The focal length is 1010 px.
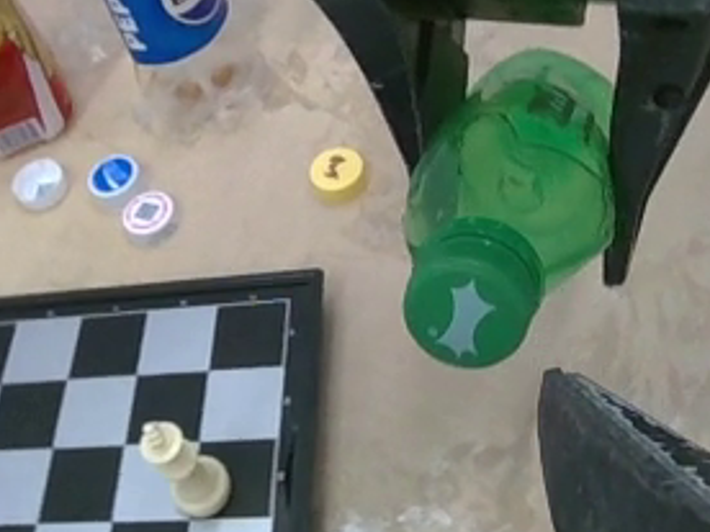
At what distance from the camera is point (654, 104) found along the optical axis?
0.27 m

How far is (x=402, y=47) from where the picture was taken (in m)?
0.27

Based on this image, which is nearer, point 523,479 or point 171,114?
point 523,479

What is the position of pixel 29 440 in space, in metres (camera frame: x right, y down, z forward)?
(-0.150, 0.080, 0.457)

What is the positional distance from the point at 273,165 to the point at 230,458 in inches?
7.12

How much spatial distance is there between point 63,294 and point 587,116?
308 mm

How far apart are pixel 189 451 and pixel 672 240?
24.4cm

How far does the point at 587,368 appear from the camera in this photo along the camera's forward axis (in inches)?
17.56

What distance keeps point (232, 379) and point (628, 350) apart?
17.6 cm

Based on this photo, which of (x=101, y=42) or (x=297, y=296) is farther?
(x=101, y=42)

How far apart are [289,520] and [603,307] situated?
0.560 feet

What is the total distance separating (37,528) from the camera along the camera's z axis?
432mm

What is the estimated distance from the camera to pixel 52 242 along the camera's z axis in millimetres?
551

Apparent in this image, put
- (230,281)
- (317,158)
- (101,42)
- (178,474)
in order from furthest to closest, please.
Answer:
1. (101,42)
2. (317,158)
3. (230,281)
4. (178,474)

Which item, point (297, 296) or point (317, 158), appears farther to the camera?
point (317, 158)

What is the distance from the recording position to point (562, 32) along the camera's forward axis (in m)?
0.56

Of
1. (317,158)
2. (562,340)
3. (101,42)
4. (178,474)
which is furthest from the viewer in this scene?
(101,42)

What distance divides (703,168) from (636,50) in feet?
0.87

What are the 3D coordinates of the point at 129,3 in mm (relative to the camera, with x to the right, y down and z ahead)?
(-111, -129, 485)

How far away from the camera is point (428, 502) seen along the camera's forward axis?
16.78 inches

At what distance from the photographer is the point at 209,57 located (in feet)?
1.74

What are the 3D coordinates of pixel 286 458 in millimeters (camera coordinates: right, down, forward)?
(-30, 82, 428)

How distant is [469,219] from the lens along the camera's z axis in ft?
0.80
